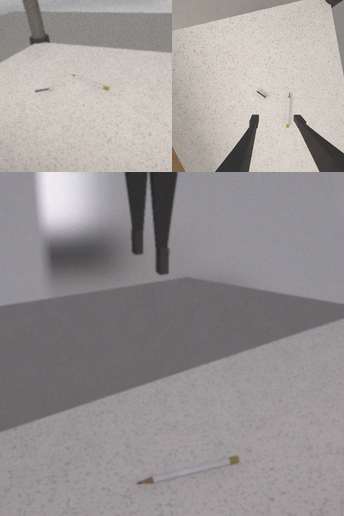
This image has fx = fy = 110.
Give the depth of the bolt seen at (x=262, y=95) relative to the camera. No need to be exact.
Answer:
About 422 millimeters.
In terms of depth, which comes first from the camera: point (x=328, y=20) or point (x=331, y=110)?
Answer:
Point (x=328, y=20).
How far is it from the pencil seen at (x=288, y=111) over to the bolt seen at (x=262, y=95)? No need to be exact.
Answer:
About 124 millimeters.
depth from camera for the pencil seen at (x=288, y=111)
No need to be exact.
Answer:
About 443 millimeters.
